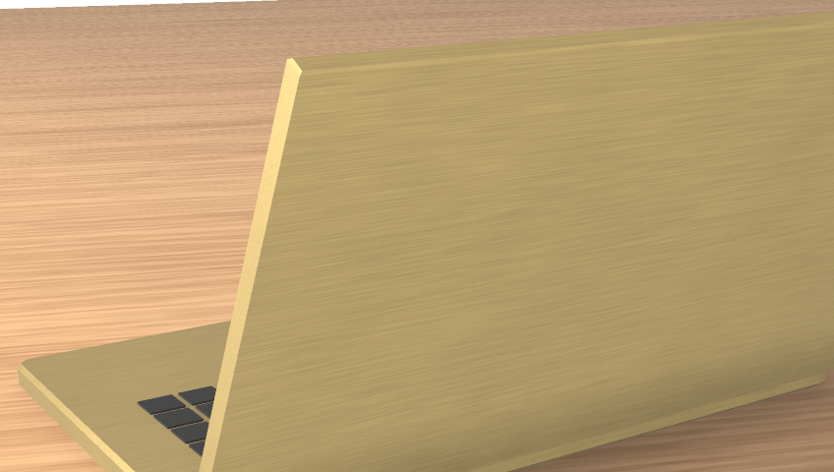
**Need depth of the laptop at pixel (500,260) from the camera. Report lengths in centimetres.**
45.4 cm

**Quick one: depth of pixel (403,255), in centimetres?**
42.7 cm

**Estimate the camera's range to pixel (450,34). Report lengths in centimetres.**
218.6 cm

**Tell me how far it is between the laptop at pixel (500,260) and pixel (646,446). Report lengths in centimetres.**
15.9 cm

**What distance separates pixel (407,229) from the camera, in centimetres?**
42.0 cm

